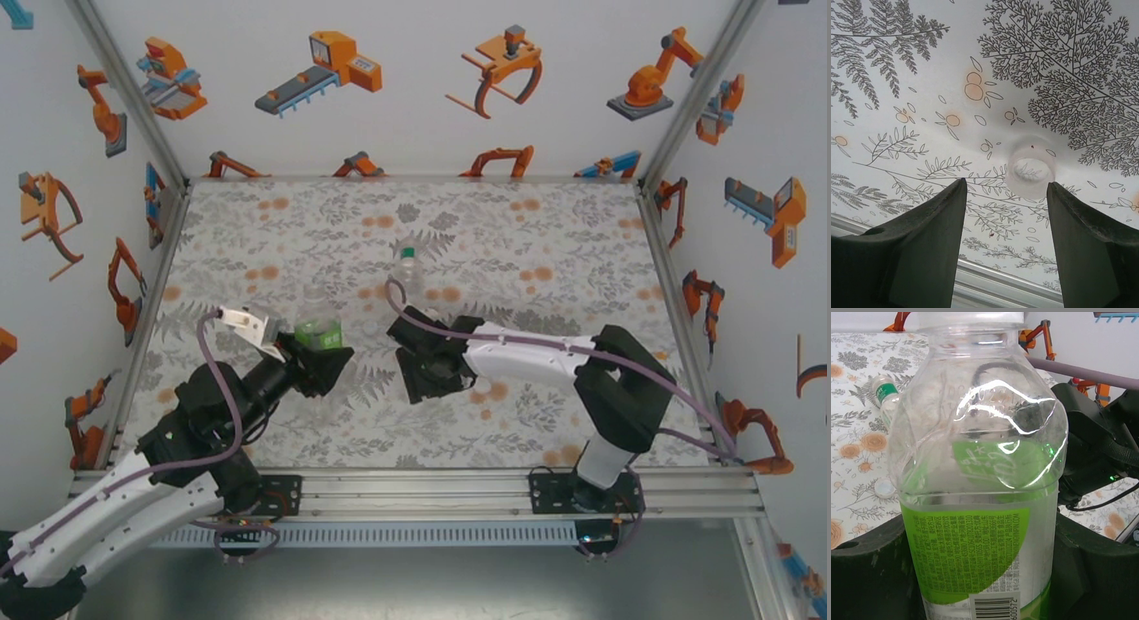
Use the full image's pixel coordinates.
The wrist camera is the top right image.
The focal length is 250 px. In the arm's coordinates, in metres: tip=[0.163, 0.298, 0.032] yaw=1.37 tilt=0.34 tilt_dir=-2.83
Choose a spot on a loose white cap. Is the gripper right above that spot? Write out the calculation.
Loose white cap: at (1030, 170)
Spot straight below the gripper: (1012, 163)
Gap right in the picture ≈ 0.012 m
Gap up in the picture ≈ -0.004 m
Picture right, in the arm's axes = (cos(yaw), sin(yaw)) = (cos(1.37), sin(1.37)) = (0.199, 0.980)
Picture up, in the arm's axes = (-sin(yaw), cos(yaw)) = (-0.980, 0.199)
Move = gap right · picture right + gap up · picture up = 0.012 · (0.199, 0.980) + (-0.004) · (-0.980, 0.199) = (0.006, 0.011) m
New position = tip + move = (0.163, 0.298) + (0.006, 0.011) = (0.169, 0.309) m
Distance to move = √(0.006² + 0.011²) = 0.013 m
Lined up (within 0.02 m)? 0.013 < 0.02, so yes
